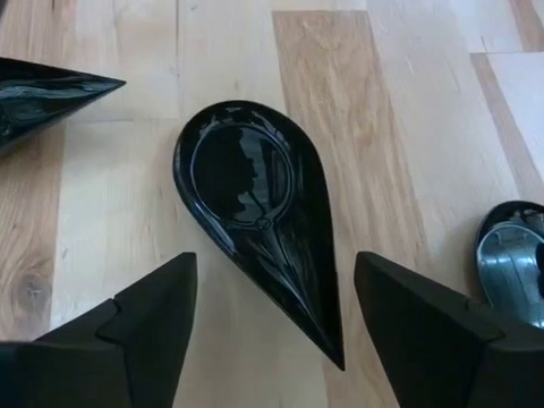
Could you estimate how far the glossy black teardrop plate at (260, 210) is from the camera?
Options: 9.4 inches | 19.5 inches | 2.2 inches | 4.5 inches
4.5 inches
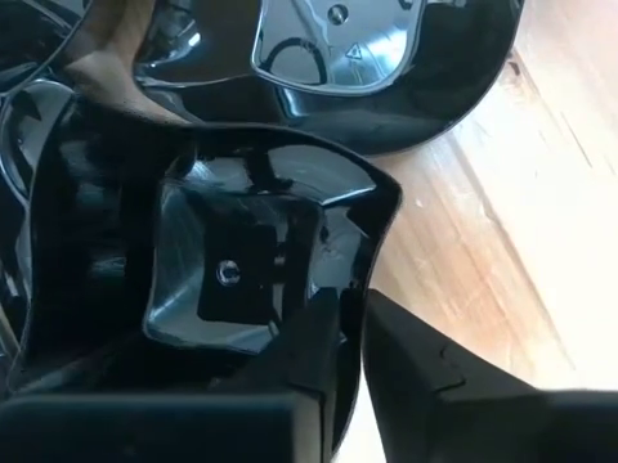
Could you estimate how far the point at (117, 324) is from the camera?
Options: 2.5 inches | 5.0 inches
5.0 inches
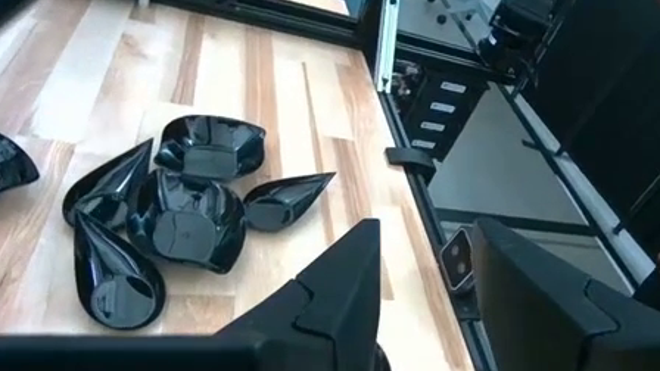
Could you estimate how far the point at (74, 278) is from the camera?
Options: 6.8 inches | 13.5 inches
13.5 inches
